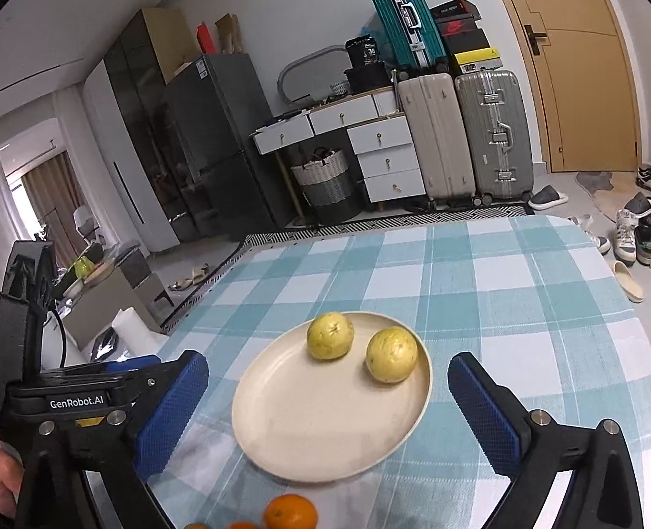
**Estimate the distance from the camera to pixel (443, 371).
(A) 25.5 centimetres
(B) 46.4 centimetres**
A

**So how far away from us is pixel (348, 81) in this picture?
(A) 165.2 centimetres
(B) 94.3 centimetres
(C) 289.3 centimetres
(D) 506.9 centimetres**
A

**Which one is more distant from the lens: pixel (401, 223) or pixel (577, 320)?
(A) pixel (401, 223)
(B) pixel (577, 320)**
A

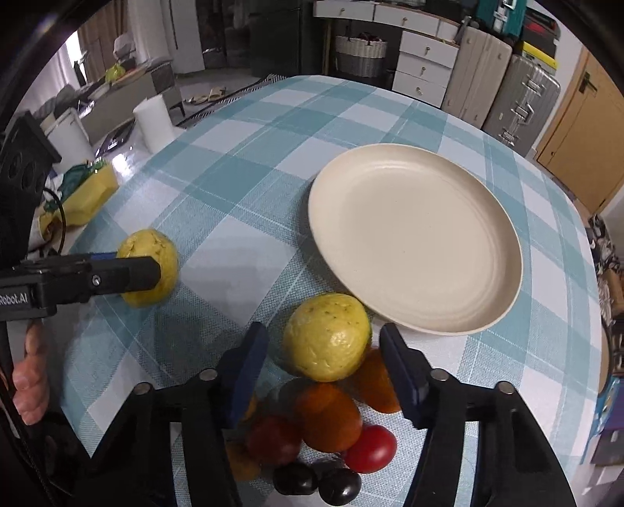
**Estimate the distance from the camera to pixel (235, 235).
(A) 18.4 centimetres
(B) 27.4 centimetres**
A

**So how far away from us is pixel (342, 227) in this picture?
(A) 34.3 centimetres
(B) 19.4 centimetres**
B

**Which one is more distant from the lens: pixel (366, 88) or pixel (187, 359)?
(A) pixel (187, 359)
(B) pixel (366, 88)**
B

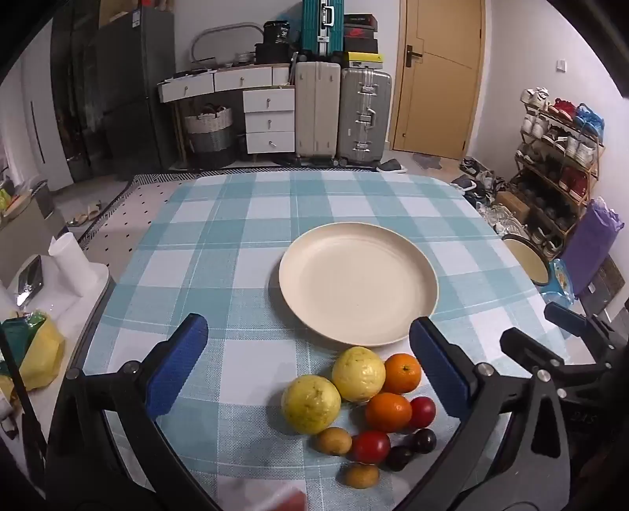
**Estimate the distance from the camera to pixel (480, 94).
(A) 172.8 centimetres
(B) 321.6 centimetres
(C) 598.4 centimetres**
A

**So how far away from us is pixel (440, 66) in this picture?
(A) 254.5 centimetres
(B) 161.6 centimetres
(C) 400.8 centimetres
(D) 102.6 centimetres**
B

**Which one is more distant from the lens: pixel (328, 76) or pixel (164, 242)?
(A) pixel (164, 242)
(B) pixel (328, 76)**
B

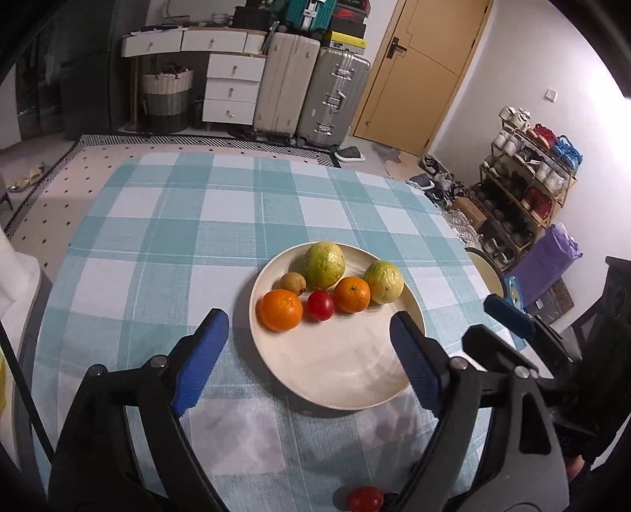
**Estimate the distance from the camera to pixel (239, 288).
(A) 46.0 centimetres
(B) 28.1 centimetres
(C) 17.1 centimetres**
B

**So how far away from us is pixel (451, 116) in this picture?
(A) 102.2 centimetres
(B) 208.8 centimetres**
B

**Which one is more distant from the lens: pixel (378, 284) or pixel (221, 54)?
(A) pixel (378, 284)
(B) pixel (221, 54)**
B

